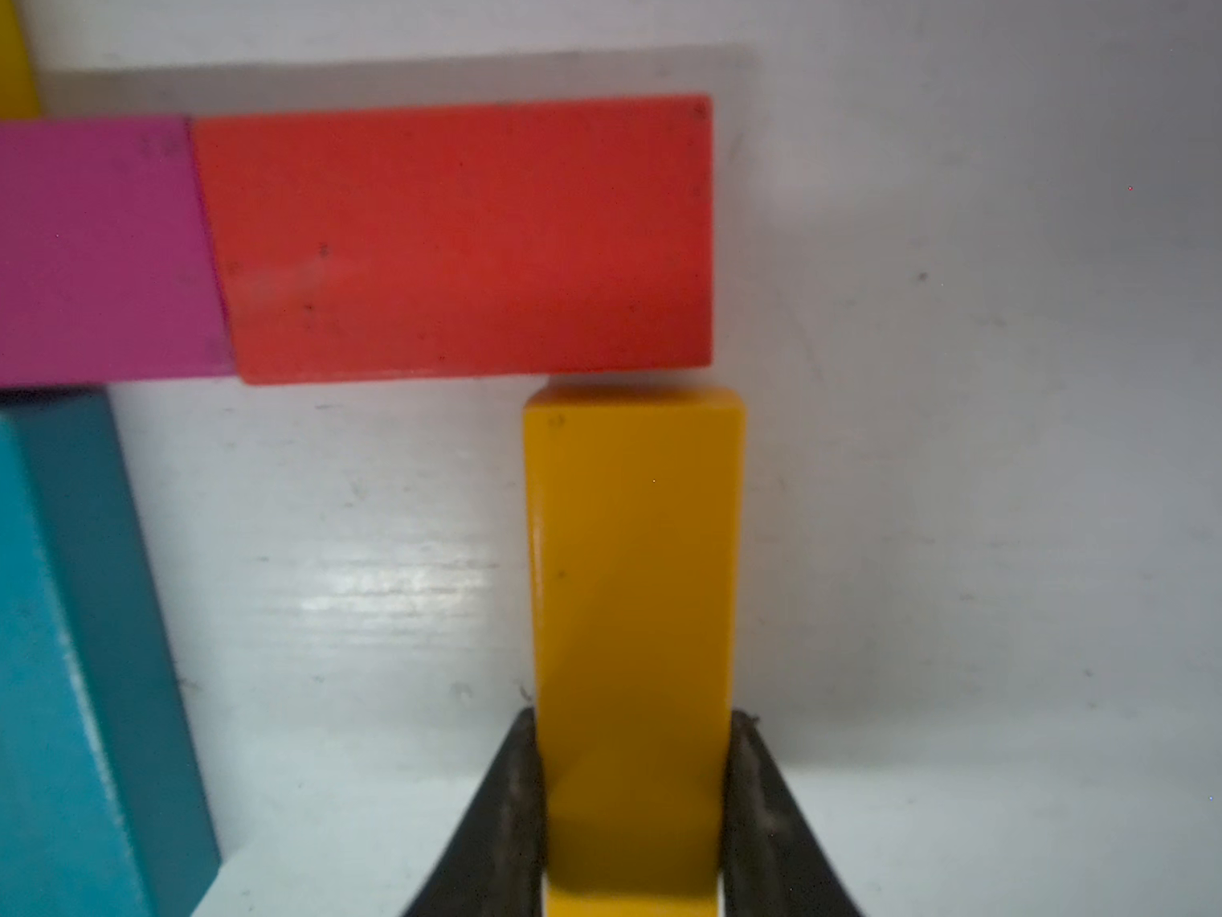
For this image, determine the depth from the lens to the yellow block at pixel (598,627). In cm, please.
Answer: 7.6 centimetres.
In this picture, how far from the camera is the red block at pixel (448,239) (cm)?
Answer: 6.7 centimetres, roughly.
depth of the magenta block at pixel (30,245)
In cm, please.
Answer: About 6.5 centimetres from the camera.
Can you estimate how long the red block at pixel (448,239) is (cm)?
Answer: My estimate is 6.1 centimetres.
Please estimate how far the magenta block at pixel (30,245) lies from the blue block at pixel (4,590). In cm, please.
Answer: That's roughly 4.7 centimetres.
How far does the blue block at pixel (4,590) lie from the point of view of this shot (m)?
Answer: About 0.077 metres from the camera.
